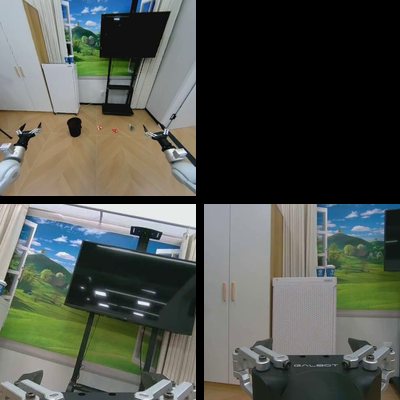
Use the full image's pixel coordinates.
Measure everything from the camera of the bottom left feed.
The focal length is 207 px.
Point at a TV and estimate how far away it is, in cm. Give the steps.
Position in the image: (134, 286)
Opposite edges: (127, 321), (141, 252)
Apparent span = sqrt((141 - 127)**2 + (321 - 252)**2) = 70 px
Real span ~ 55.4 cm
Depth = focal length * real span / apparent span = 207 * 55.4 / 70 = 163.8 cm
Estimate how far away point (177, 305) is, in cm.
148.9
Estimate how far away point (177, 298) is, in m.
1.499
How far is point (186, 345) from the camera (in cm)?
156.2
